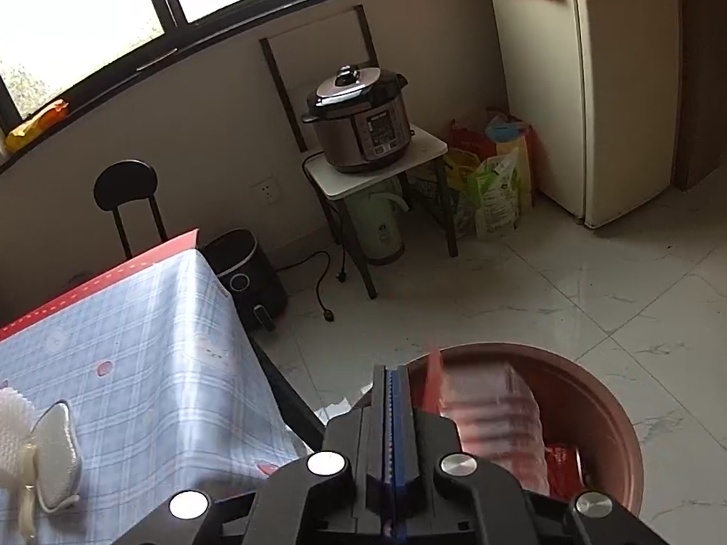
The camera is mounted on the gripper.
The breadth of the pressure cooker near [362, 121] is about 273 mm.
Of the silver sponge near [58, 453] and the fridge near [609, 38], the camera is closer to the silver sponge.
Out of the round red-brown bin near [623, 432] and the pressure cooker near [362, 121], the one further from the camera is the pressure cooker.
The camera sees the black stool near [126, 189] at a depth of 1006 mm.
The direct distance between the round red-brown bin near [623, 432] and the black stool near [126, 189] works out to 1170 mm.
